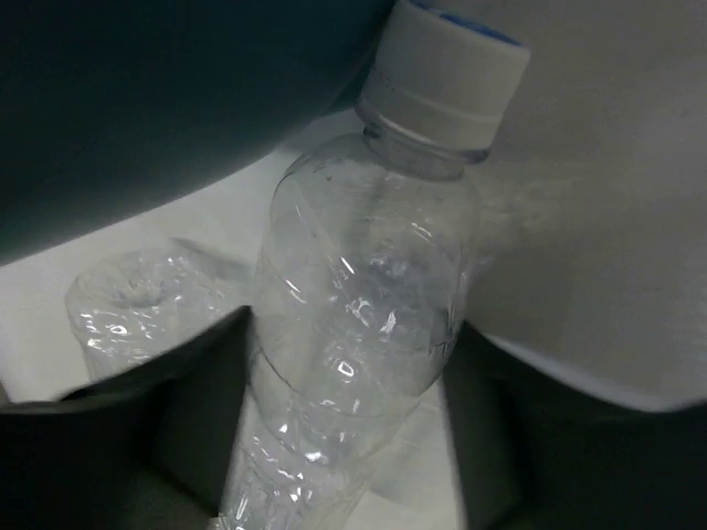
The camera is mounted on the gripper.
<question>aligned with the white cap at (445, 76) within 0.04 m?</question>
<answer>Nope.</answer>
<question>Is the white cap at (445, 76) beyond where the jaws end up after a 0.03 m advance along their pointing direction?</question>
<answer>Nope.</answer>
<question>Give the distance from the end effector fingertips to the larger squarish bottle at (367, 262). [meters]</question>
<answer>0.038</answer>
